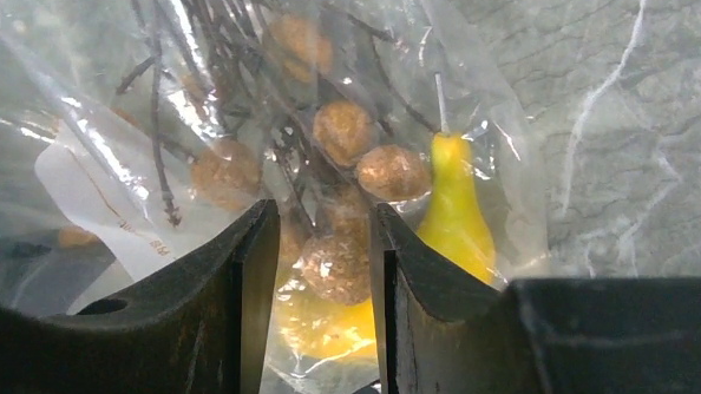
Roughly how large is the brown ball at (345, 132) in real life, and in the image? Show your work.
Physical size: about 2.1 cm
Endpoints: (321, 108), (364, 151)
Apparent size = sqrt((364 - 321)^2 + (151 - 108)^2) = 61 px
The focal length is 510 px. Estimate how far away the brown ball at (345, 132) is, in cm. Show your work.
Depth = focal length * physical size / apparent size = 510 * 2.1 / 61 = 17.6 cm
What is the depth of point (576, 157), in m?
0.166
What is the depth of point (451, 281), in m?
0.086
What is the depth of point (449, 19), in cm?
16.2
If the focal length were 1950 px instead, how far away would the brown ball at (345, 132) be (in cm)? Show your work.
Depth = focal length * physical size / apparent size = 1950 * 2.1 / 61 = 67.1 cm
